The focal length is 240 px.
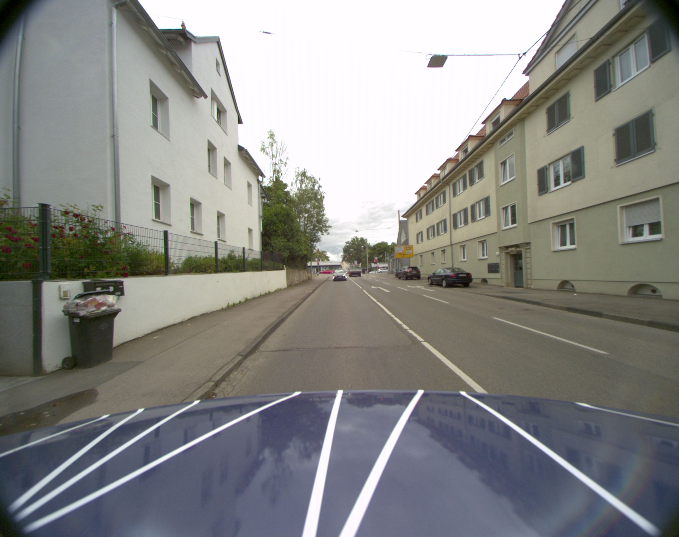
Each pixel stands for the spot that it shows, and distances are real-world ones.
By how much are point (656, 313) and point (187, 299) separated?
13871 mm

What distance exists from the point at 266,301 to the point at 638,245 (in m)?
14.9

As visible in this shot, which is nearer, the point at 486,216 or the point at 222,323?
the point at 222,323

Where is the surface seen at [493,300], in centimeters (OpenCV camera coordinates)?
(738, 142, 1156)

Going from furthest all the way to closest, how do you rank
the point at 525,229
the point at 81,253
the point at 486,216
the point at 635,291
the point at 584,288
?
1. the point at 486,216
2. the point at 525,229
3. the point at 584,288
4. the point at 635,291
5. the point at 81,253

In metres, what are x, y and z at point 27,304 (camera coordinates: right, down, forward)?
(-4.44, 0.46, 3.37)

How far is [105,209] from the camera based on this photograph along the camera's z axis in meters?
5.78

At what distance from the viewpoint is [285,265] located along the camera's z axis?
20.1 metres

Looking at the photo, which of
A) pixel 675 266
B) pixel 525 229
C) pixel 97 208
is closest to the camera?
pixel 97 208

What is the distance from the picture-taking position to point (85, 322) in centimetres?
359

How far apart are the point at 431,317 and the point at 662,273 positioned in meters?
7.70

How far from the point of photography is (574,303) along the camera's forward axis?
9.33 metres

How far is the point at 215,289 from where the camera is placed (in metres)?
8.26

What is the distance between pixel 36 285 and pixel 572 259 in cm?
1738

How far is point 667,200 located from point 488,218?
9197mm

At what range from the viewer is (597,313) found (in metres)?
7.49

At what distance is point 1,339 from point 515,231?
1889 centimetres

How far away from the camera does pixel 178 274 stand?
798 centimetres

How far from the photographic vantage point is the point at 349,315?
28.5 ft

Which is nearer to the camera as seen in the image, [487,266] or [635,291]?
[635,291]

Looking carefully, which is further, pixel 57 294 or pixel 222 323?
pixel 222 323

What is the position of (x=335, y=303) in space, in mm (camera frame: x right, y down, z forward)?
(-264, 1516, 11234)

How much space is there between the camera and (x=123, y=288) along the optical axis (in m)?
4.84
